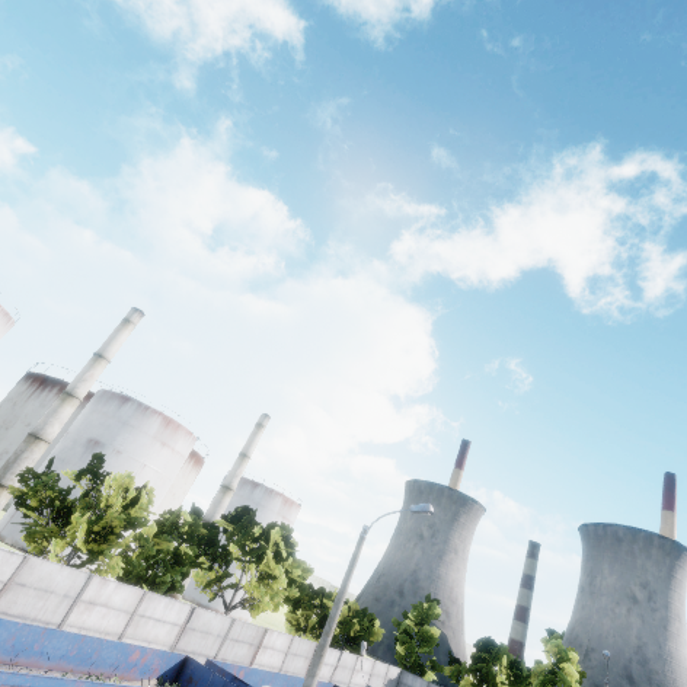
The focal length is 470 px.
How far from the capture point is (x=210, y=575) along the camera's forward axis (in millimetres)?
31844

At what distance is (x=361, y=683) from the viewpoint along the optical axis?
1420 inches

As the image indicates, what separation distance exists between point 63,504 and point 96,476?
1.72 metres

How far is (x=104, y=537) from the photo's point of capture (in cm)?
2136

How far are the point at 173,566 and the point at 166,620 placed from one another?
597 centimetres

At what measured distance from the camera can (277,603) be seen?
106 ft

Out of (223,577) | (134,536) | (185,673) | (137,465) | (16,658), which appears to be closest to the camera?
(16,658)

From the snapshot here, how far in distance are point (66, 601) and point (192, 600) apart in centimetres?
5199

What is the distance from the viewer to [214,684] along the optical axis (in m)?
18.7

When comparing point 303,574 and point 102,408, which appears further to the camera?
point 102,408

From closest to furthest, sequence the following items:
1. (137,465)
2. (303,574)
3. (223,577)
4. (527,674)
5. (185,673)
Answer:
(185,673) < (223,577) < (303,574) < (527,674) < (137,465)

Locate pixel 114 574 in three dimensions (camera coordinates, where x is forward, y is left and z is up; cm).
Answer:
(2237, 1044, -1071)

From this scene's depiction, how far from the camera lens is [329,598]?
35815 millimetres

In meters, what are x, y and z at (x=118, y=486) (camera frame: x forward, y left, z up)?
(23.00, 10.53, -6.87)

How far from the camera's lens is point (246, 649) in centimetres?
2629

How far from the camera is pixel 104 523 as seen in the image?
20755 millimetres

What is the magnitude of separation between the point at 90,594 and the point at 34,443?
108 feet

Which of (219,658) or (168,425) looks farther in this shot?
(168,425)

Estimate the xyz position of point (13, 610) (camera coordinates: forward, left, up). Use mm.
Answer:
(17565, 11638, -9574)

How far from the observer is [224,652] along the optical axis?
2510 cm

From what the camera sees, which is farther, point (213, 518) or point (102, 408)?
point (213, 518)

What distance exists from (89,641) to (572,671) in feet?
123

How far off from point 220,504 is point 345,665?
33178 millimetres
